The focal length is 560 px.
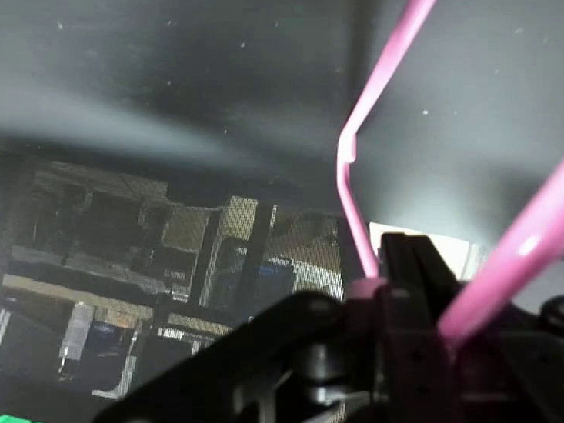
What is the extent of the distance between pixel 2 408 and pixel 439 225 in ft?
1.813

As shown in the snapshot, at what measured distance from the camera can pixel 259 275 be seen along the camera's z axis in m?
0.661

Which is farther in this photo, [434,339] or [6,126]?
[6,126]

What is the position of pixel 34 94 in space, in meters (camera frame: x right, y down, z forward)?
(-0.165, -0.078, 0.385)

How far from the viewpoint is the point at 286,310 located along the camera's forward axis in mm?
119

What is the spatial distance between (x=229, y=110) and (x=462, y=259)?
1.015 feet

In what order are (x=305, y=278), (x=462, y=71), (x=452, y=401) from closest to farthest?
(x=452, y=401), (x=462, y=71), (x=305, y=278)

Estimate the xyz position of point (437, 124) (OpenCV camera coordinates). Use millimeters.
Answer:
(86, -48, 308)

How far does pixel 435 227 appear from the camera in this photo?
0.475 meters

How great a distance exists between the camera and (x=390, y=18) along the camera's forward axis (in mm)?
232

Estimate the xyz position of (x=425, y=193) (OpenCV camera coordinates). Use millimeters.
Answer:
(105, -13, 409)

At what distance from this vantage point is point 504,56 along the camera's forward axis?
0.784 feet

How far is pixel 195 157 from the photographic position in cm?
43.2

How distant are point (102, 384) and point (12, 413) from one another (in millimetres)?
110

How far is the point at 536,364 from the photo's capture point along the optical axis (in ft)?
0.309

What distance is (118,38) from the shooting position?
0.293 meters

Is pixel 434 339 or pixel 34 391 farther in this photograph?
pixel 34 391

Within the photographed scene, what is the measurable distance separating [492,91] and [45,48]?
0.241m

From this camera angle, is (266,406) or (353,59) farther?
(353,59)

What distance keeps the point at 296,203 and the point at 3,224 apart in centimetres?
39.4

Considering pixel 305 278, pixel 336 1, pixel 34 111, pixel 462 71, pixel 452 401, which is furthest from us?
pixel 305 278

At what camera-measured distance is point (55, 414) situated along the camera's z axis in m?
0.676

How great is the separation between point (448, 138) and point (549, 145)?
5.4cm
